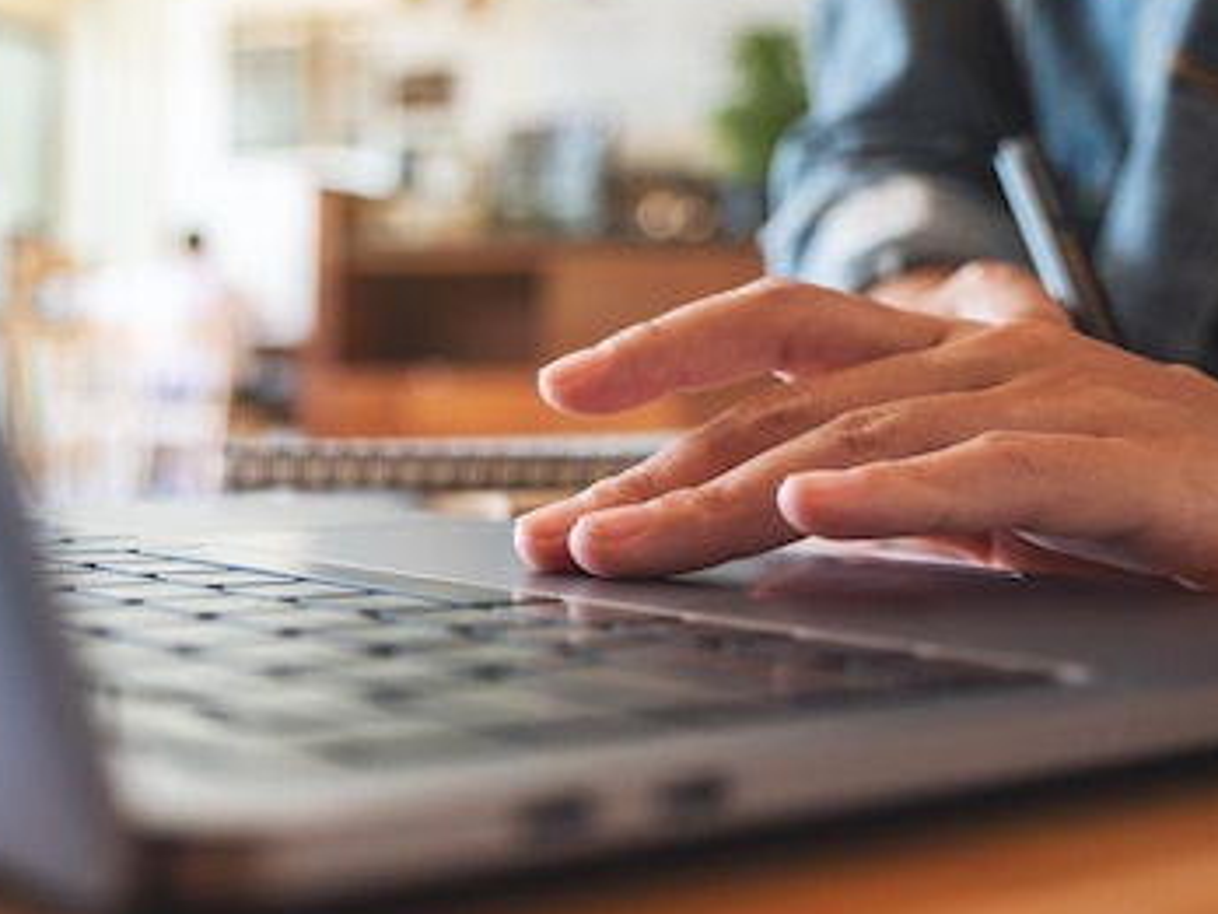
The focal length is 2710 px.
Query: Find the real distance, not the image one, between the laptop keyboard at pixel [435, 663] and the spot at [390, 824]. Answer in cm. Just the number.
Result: 6.6
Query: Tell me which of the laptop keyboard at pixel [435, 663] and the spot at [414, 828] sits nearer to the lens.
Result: spot at [414, 828]
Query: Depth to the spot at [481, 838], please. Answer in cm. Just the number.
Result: 40.8
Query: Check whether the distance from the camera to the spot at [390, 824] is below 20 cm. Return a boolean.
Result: false
